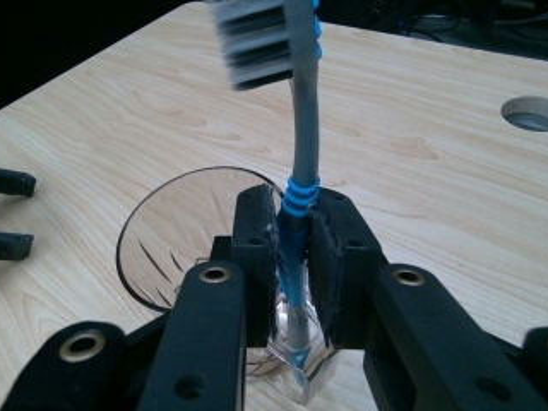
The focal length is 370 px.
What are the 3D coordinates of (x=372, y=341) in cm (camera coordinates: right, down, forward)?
(2.0, 2.8, 7.8)

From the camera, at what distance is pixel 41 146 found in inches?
15.88

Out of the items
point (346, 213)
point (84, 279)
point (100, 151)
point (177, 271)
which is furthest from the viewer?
point (100, 151)

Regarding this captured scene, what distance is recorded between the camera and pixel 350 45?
0.442 m

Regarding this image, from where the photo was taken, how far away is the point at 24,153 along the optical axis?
1.311 ft

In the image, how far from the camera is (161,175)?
34.0 centimetres

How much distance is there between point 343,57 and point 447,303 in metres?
0.408

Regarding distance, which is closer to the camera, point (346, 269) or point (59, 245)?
point (346, 269)

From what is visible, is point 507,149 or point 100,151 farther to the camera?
point 100,151

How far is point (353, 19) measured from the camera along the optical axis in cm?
140.6

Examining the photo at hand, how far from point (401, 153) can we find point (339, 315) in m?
0.258

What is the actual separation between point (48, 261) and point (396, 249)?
267 mm

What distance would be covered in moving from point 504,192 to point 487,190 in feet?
0.036

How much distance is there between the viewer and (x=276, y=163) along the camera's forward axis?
0.327 meters

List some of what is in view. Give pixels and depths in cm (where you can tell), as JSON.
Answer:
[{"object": "toothbrush", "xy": [300, 129]}, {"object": "mug", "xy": [180, 232], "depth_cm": 19.6}]

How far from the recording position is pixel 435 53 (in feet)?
1.316

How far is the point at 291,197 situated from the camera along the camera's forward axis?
0.095 metres

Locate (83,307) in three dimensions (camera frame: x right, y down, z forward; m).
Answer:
(-0.136, 0.073, 0.259)
